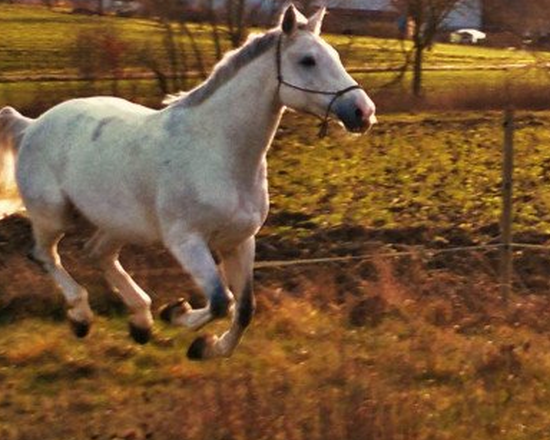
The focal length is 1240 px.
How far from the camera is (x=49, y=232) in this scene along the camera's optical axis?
7721 millimetres

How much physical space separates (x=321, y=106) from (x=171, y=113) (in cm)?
102

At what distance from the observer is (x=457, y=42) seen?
44.9m

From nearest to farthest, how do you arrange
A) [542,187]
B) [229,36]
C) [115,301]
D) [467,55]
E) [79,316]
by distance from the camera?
[79,316], [115,301], [542,187], [229,36], [467,55]

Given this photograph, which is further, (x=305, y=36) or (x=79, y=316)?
(x=79, y=316)

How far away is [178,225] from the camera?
652 cm

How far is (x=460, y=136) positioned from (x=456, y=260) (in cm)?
928

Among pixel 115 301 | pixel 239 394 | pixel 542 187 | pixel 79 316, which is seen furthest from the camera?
pixel 542 187

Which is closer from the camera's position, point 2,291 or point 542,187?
point 2,291

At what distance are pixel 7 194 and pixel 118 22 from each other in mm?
15892

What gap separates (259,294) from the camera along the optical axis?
8.84 metres

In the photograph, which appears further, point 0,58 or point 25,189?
point 0,58

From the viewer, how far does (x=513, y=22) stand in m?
31.9

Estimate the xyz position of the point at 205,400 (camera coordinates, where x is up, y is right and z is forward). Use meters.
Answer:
(-0.87, -0.34, 6.00)

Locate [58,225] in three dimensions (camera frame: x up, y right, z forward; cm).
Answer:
(-4, -135, 764)

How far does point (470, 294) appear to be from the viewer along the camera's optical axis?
8949 mm

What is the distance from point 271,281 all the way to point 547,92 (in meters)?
16.2

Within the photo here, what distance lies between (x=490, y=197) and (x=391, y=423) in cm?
861

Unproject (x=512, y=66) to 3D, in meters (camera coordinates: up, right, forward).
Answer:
(3.84, 5.94, 31.20)

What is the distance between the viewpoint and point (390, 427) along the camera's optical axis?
5781mm

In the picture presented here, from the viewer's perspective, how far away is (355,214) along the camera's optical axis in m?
12.9

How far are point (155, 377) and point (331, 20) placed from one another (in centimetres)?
2318

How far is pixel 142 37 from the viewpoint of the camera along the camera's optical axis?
21.0 m
